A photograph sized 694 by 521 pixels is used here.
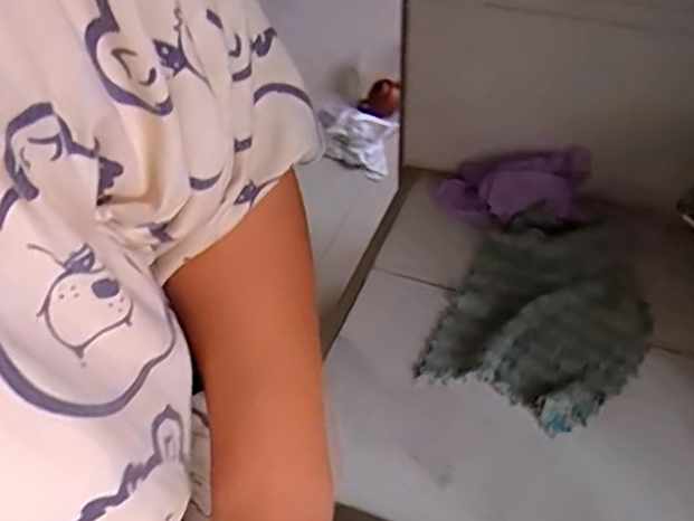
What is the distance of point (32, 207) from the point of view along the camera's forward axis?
205mm

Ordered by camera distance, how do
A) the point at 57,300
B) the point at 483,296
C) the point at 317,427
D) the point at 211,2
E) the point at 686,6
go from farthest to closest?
the point at 483,296 → the point at 686,6 → the point at 317,427 → the point at 211,2 → the point at 57,300

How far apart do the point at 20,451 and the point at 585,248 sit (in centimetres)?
48.5

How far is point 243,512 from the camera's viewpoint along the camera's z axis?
28.6 cm

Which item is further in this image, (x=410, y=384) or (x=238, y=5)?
(x=410, y=384)

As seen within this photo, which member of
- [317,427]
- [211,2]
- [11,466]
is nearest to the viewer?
[11,466]

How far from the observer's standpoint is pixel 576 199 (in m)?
0.63

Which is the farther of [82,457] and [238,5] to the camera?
[238,5]

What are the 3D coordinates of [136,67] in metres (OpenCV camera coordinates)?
(-0.069, -0.064, 0.226)

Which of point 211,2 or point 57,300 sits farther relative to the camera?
point 211,2

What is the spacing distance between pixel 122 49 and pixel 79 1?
2.0 centimetres

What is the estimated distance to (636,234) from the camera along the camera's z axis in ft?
1.93

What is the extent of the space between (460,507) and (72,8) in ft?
1.28

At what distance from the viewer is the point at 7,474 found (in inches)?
8.38

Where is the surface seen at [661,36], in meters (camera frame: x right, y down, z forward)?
(0.242, -0.173, 0.525)

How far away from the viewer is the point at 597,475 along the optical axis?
483mm

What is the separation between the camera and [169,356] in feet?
0.96

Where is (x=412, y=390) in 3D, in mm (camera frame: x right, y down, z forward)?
(51, 100, 524)

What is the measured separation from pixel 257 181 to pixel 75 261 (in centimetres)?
12.0

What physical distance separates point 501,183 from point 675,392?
22.6 centimetres

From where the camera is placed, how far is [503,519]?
0.46 metres

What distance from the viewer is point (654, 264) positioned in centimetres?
57.4

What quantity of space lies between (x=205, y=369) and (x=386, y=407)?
0.738 feet
